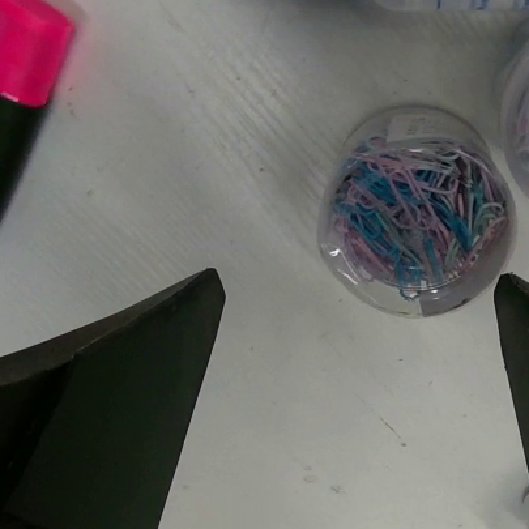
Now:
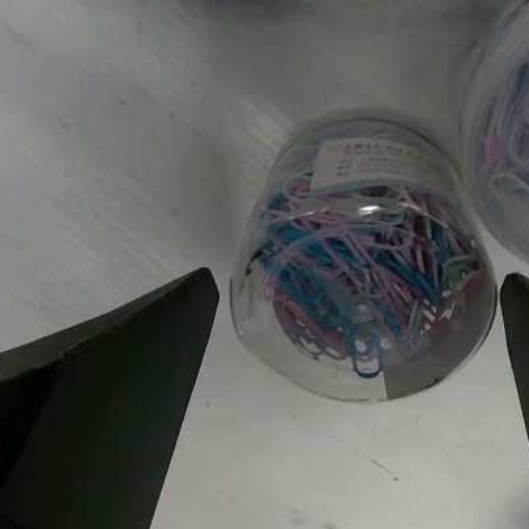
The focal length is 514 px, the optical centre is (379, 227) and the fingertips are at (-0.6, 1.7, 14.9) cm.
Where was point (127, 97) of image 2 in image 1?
[243, 74]
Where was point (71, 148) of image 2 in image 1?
[191, 109]
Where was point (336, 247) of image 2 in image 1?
[399, 188]
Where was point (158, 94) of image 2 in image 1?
[267, 74]
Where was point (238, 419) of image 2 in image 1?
[274, 368]
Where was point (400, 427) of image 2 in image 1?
[414, 391]
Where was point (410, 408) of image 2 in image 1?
[426, 370]
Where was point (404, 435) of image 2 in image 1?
[415, 401]
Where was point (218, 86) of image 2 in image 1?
[314, 73]
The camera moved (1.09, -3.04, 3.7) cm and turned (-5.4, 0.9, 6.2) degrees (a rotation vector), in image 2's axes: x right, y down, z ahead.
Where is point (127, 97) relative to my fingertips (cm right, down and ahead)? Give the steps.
Match in image 1: (243, 74)
Lens distortion: small
With the camera's turn undone = (243, 74) rotated by (5.4, -0.9, -6.2) degrees = (211, 36)
Shift in x = 211 - 127 = 84 px
Pixels from centre = 211 - 379 = -168 px
Depth = (focal length · move right - pixels from centre · move ahead) / shift = (514 · 1.09 - (-168) · 3.7) / 84 = (560.26 - (-621.6)) / 84 = 1181.86 / 84 = 14.1 cm
Right of the camera = (x - centre x) · depth / focal length = (127 - 379) · 14.1 / 514 = -6.9 cm
Down from the camera = (y - centre y) · depth / focal length = (97 - 227) · 14.1 / 514 = -3.6 cm
From the fingertips = (right, down, depth) - fingertips = (-6.9, -3.6, 14.1) - (-0.6, 1.7, 14.9) = (-6.3, -5.3, -0.8) cm
Between the fingers? no
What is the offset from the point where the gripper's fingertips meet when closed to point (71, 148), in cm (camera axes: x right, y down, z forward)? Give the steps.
Match in image 1: (191, 109)
Lens distortion: small
With the camera's turn undone = (191, 109) rotated by (5.4, -0.9, -6.2) degrees = (162, 78)
Shift in x = 162 - 71 = 91 px
Pixels from centre = 162 - 379 = -217 px
Depth = (focal length · move right - pixels from centre · move ahead) / shift = (514 · 1.09 - (-217) · 3.7) / 91 = (560.26 - (-802.9)) / 91 = 1363.16 / 91 = 15.0 cm
Right of the camera ≈ -9.2 cm
Down from the camera ≈ -2.3 cm
From the fingertips = (right, down, depth) - fingertips = (-9.2, -2.3, 15.0) - (-0.6, 1.7, 14.9) = (-8.6, -4.0, 0.1) cm
Between the fingers? no
